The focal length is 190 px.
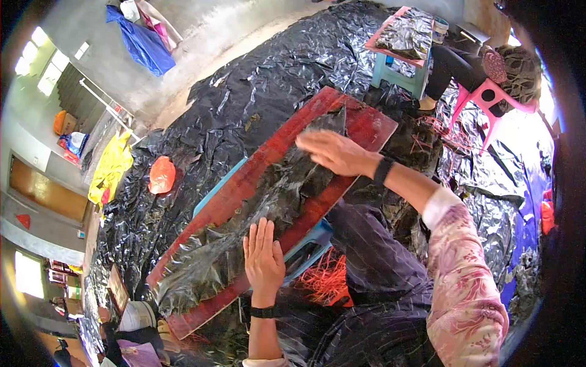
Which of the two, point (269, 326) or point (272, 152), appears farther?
point (272, 152)

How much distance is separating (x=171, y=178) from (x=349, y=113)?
1171mm

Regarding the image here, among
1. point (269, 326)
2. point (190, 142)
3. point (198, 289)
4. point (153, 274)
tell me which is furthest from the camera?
point (190, 142)

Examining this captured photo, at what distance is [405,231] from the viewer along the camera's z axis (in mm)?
679

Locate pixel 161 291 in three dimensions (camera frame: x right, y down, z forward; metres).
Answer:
(-0.364, 0.335, 0.417)

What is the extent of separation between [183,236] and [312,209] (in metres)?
0.37

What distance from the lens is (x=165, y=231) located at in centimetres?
104.1

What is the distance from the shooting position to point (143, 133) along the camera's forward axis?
5.067 feet

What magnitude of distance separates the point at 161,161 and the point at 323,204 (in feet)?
4.00

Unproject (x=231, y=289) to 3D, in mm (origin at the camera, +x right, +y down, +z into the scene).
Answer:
(-117, 253, 381)

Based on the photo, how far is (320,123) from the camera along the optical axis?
466mm

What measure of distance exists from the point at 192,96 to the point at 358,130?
168.8cm

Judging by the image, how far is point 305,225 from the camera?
0.40 m

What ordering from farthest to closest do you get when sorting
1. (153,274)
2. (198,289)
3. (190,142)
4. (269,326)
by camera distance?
1. (190,142)
2. (153,274)
3. (198,289)
4. (269,326)

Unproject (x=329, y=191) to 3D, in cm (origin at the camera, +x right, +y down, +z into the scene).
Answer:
(10.7, 2.1, 40.5)

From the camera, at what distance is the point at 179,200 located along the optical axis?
3.568 feet

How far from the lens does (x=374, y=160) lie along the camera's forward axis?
333 mm

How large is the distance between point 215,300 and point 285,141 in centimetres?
44.8

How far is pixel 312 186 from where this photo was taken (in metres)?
0.41

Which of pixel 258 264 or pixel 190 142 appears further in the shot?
pixel 190 142

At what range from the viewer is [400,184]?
0.29 metres

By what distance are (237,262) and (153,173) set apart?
1.09 meters

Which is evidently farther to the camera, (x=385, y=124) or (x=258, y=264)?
(x=385, y=124)
